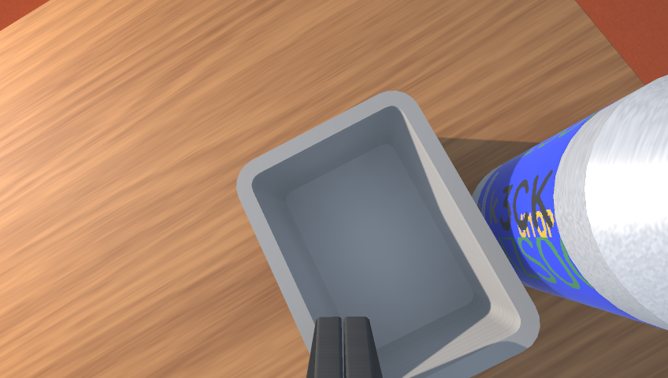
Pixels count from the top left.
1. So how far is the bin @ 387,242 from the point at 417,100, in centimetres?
approximately 7.9 centimetres
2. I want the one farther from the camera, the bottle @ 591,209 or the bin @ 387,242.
the bin
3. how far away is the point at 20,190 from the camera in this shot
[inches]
approximately 8.1 inches
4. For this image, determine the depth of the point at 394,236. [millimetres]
approximately 178 millimetres
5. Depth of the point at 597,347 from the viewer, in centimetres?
approximately 16.4 centimetres
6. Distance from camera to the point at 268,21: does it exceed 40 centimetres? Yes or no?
no
